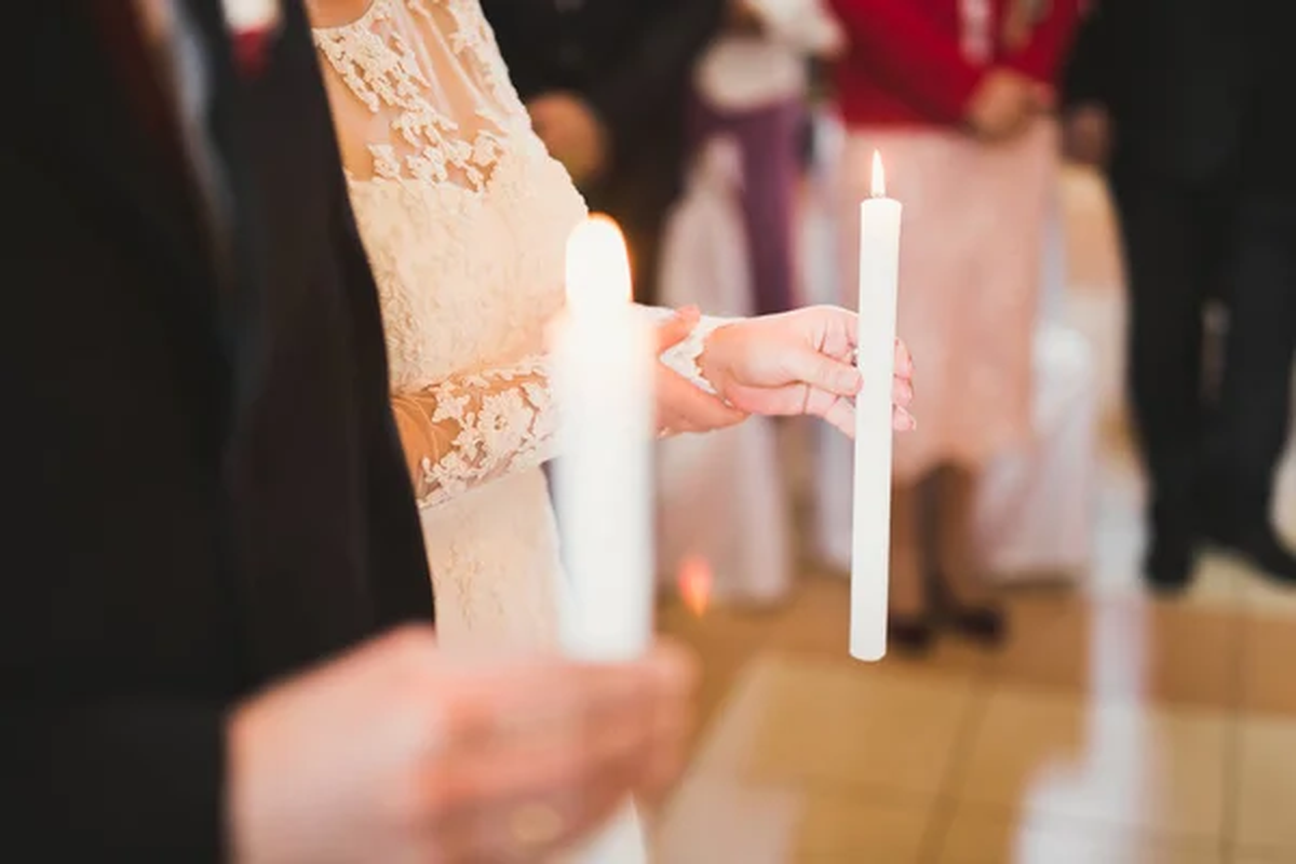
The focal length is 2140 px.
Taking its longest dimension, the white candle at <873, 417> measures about 280mm.
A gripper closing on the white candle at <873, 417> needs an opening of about 19mm.
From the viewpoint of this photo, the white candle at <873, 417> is 1190mm away.
